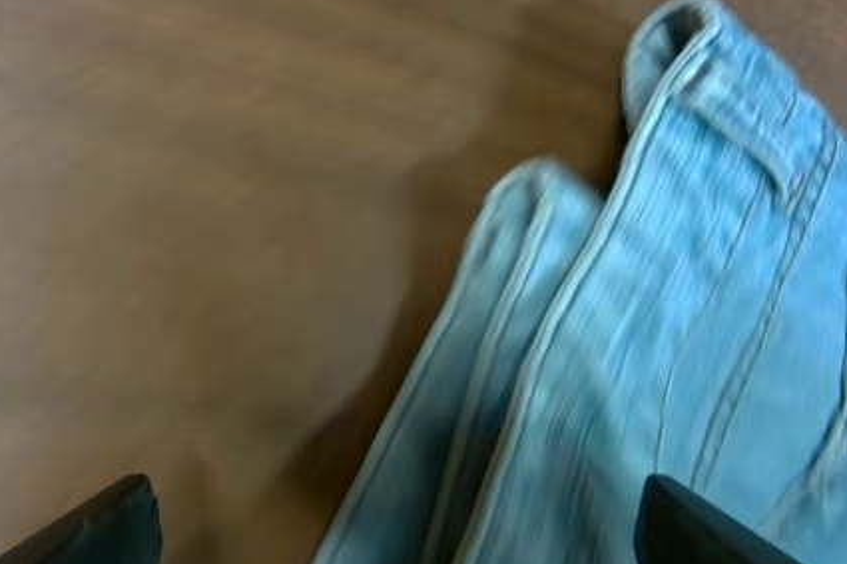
**please estimate depth for the denim @ (x=782, y=355)
A. 81.7 cm
B. 20.5 cm
C. 40.9 cm**
B. 20.5 cm

**How far to the left or right of where the gripper is pointing is the denim @ (x=782, y=355)?
A. right 12.1 cm
B. left 12.1 cm**
A. right 12.1 cm

